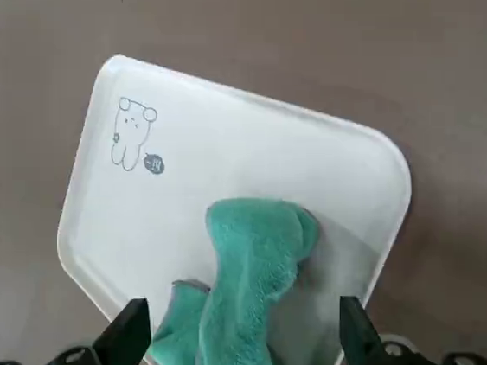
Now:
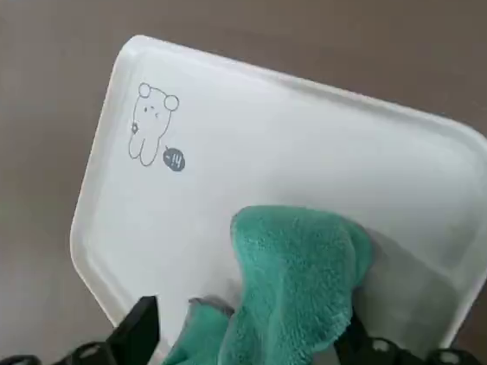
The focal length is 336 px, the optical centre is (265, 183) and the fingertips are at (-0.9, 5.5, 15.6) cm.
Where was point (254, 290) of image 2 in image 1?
[226, 268]
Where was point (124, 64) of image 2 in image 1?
[104, 80]
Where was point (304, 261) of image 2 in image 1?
[263, 237]
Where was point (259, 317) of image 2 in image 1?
[231, 287]
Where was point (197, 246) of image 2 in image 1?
[176, 236]
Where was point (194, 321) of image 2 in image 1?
[177, 300]
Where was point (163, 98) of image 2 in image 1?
[142, 110]
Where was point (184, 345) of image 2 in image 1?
[170, 322]
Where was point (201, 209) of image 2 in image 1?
[179, 205]
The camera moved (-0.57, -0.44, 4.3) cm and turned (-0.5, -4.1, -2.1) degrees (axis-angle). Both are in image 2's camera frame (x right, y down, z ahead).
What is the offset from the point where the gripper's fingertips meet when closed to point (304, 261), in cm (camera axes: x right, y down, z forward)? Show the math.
In image 1: (263, 237)
Lens distortion: small
With the camera's turn undone = (263, 237) rotated by (0.5, 4.1, 2.1) degrees = (285, 234)
Parallax in y = 234 - 261 = -27 px
Pixels from centre = 234 - 183 = 51 px
Depth = (focal length × move down - pixels from centre × move ahead) / parallax = (336 × (-0.44) - 51 × 4.3) / (-27) = (-147.84 - 219.3) / (-27) = -367.14 / (-27) = 13.6 cm
Right of the camera = (x - centre x) × depth / focal length = (304 - 265) × 13.6 / 336 = 1.6 cm
Down from the camera = (y - centre y) × depth / focal length = (261 - 183) × 13.6 / 336 = 3.2 cm
From the fingertips = (right, down, depth) - fingertips = (1.6, 3.2, 13.6) - (-0.9, 5.5, 15.6) = (2.5, -2.3, -2.0) cm
Between the fingers? no
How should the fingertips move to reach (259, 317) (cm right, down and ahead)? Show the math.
In image 1: (231, 287)
Lens distortion: small
With the camera's turn undone = (231, 287) rotated by (0.5, 4.1, 2.1) degrees = (252, 282)
Parallax in y = 282 - 317 = -35 px
Pixels from centre = 282 - 183 = 99 px
Depth = (focal length × move down - pixels from centre × move ahead) / parallax = (336 × (-0.44) - 99 × 4.3) / (-35) = (-147.84 - 425.7) / (-35) = -573.54 / (-35) = 16.4 cm
Right of the camera = (x - centre x) × depth / focal length = (259 - 265) × 16.4 / 336 = -0.3 cm
Down from the camera = (y - centre y) × depth / focal length = (317 - 183) × 16.4 / 336 = 6.5 cm
From the fingertips = (right, down, depth) - fingertips = (-0.3, 6.5, 16.4) - (-0.9, 5.5, 15.6) = (0.6, 1.0, 0.8) cm
Between the fingers? maybe
